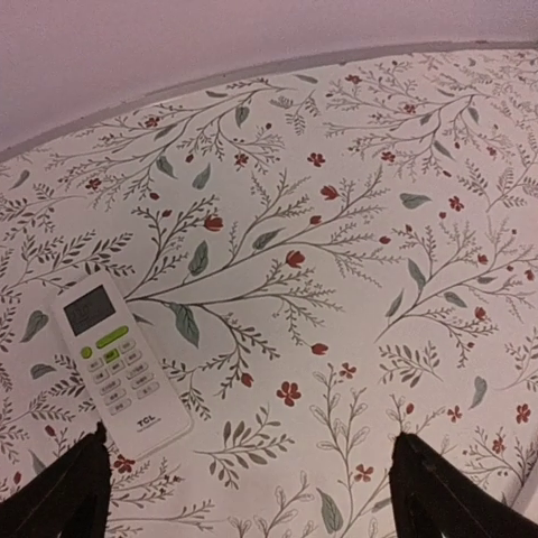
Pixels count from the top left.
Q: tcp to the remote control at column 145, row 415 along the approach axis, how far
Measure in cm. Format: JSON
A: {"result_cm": 10.7}
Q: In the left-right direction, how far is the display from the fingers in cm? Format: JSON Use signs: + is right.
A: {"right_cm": -11.9}
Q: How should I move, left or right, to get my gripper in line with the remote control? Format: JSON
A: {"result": "left"}
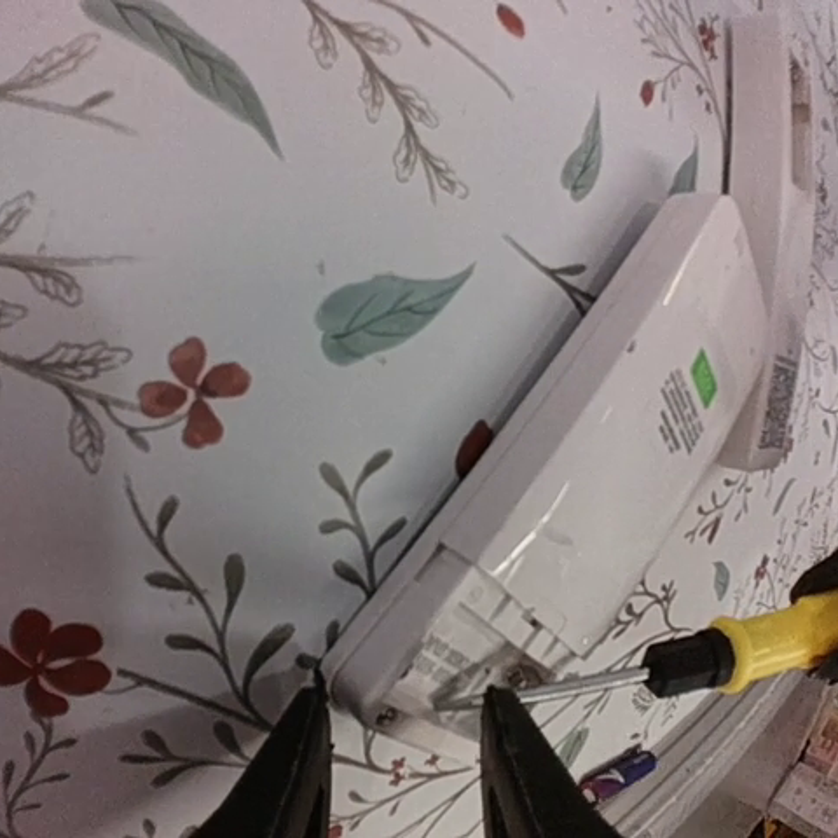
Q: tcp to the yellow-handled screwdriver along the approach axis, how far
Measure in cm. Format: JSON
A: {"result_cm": 1.6}
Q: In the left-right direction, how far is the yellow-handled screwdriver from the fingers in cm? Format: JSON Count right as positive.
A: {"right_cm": 7.2}
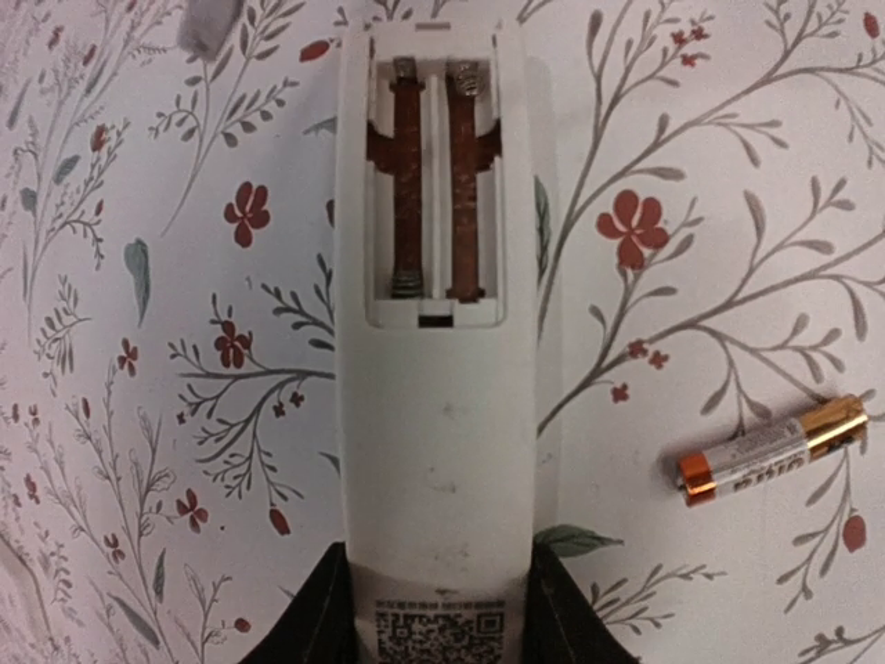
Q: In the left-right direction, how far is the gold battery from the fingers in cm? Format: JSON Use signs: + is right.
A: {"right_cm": 6.7}
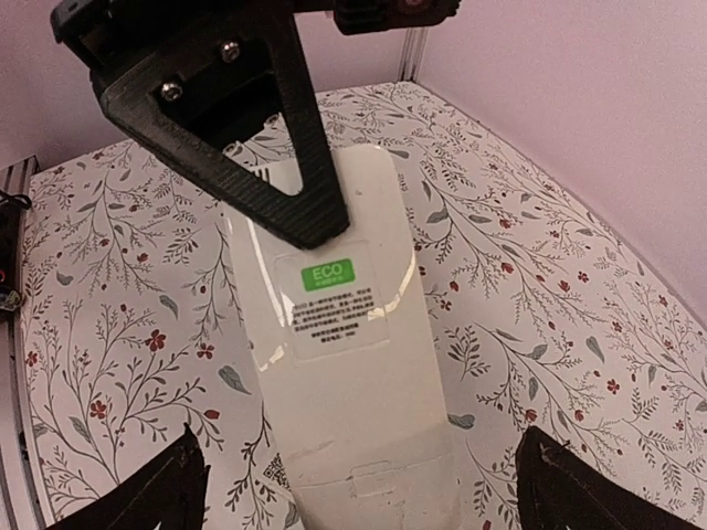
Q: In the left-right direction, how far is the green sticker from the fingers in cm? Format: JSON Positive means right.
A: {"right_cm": -0.7}
